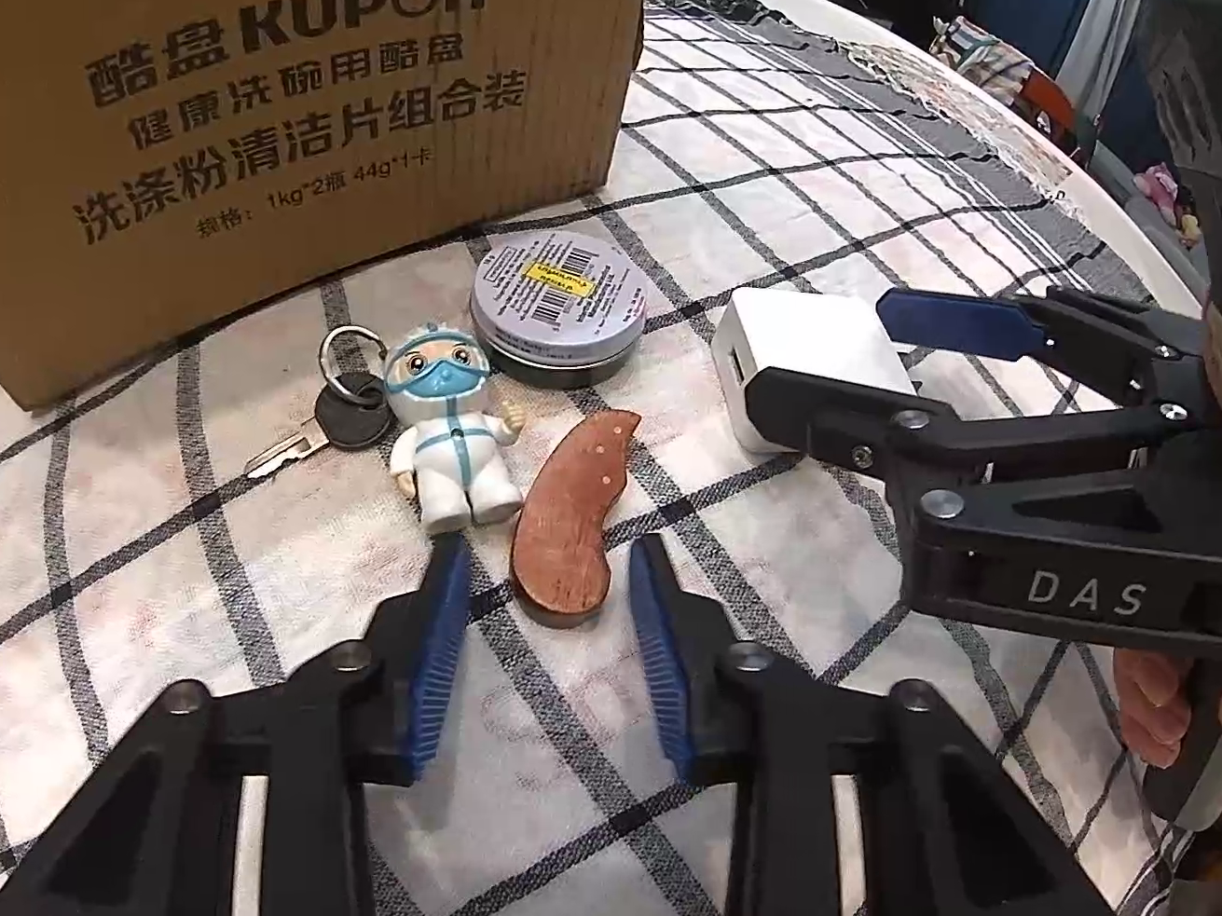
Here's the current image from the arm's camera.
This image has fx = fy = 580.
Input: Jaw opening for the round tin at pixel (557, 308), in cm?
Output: 4.7 centimetres wide.
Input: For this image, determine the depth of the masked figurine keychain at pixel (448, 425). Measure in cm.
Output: Around 12.8 centimetres.
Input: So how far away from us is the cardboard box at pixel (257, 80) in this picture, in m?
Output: I'd estimate 0.110 metres.
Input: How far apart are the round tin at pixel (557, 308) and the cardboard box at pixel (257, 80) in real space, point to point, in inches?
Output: I get 3.9 inches.
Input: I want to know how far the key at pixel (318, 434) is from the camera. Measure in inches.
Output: Roughly 5.6 inches.
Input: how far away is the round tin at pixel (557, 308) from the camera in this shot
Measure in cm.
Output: Estimated at 15.1 centimetres.
